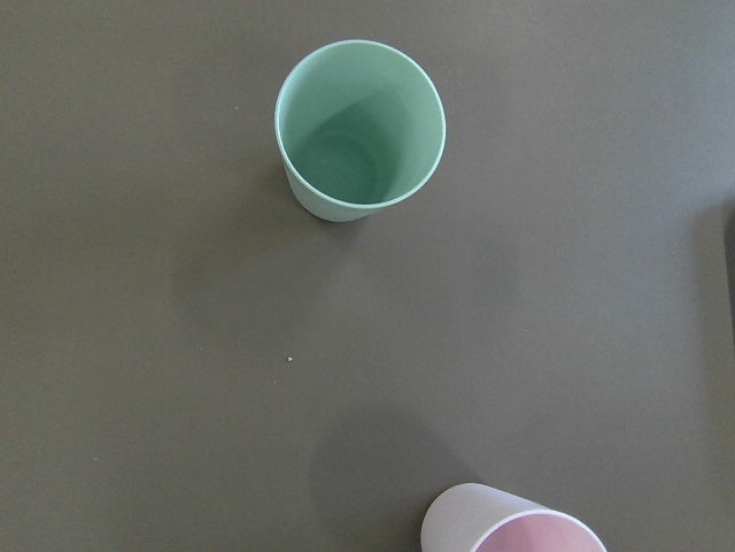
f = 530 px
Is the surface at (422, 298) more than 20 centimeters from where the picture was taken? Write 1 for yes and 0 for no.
1
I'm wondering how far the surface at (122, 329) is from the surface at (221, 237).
Roughly 7.1 centimeters.
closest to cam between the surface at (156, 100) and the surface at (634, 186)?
The surface at (156, 100).
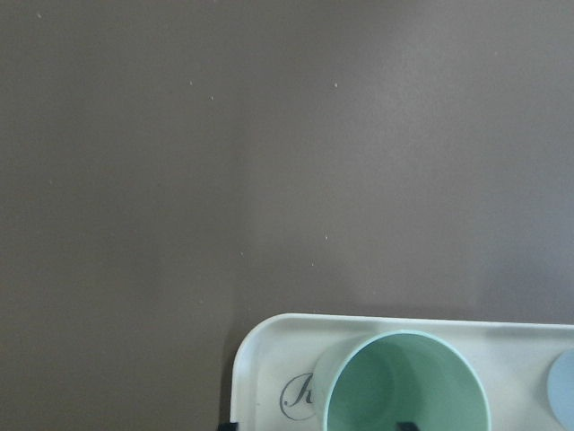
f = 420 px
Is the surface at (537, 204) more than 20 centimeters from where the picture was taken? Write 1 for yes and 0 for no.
1
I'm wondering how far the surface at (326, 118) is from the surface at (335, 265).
Roughly 10.1 centimeters.
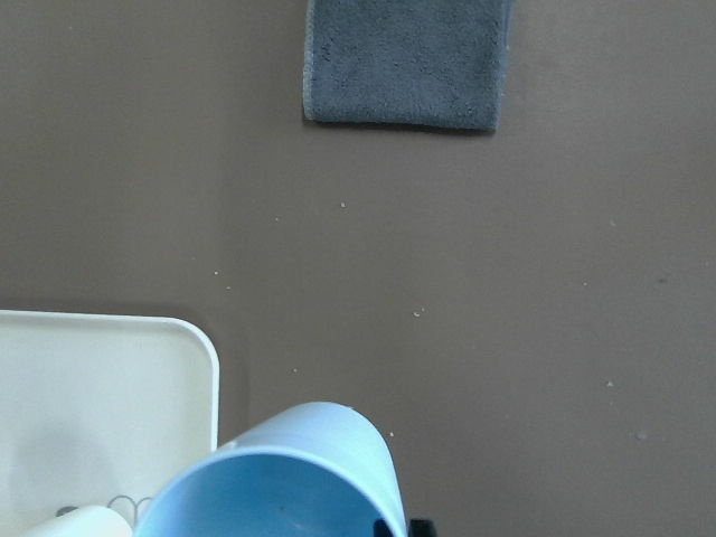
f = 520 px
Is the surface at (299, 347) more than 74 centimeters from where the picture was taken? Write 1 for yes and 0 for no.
0
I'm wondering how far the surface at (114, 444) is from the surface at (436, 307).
Roughly 23.5 centimeters.
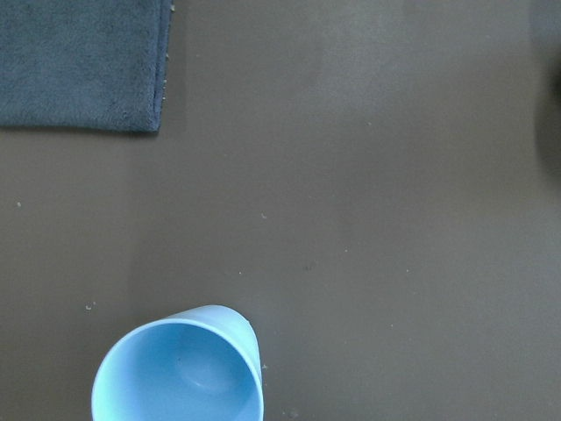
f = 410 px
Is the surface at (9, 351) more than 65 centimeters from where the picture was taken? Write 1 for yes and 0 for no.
0
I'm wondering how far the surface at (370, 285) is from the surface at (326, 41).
Roughly 16.3 centimeters.
